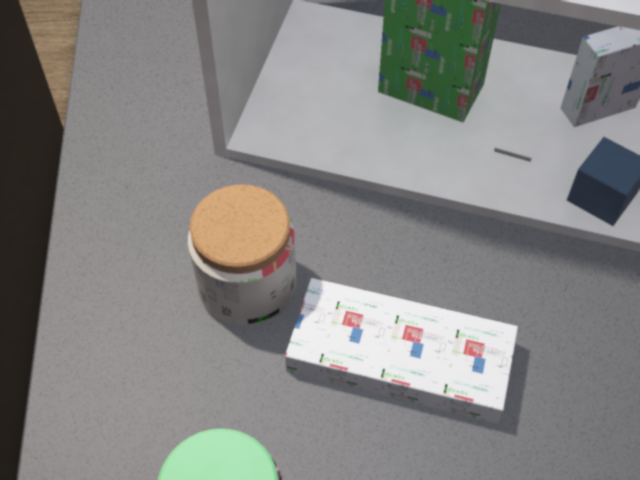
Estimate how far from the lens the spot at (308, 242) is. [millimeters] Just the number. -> 839
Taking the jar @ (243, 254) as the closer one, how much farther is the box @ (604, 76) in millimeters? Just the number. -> 131
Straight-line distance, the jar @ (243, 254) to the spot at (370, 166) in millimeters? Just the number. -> 206
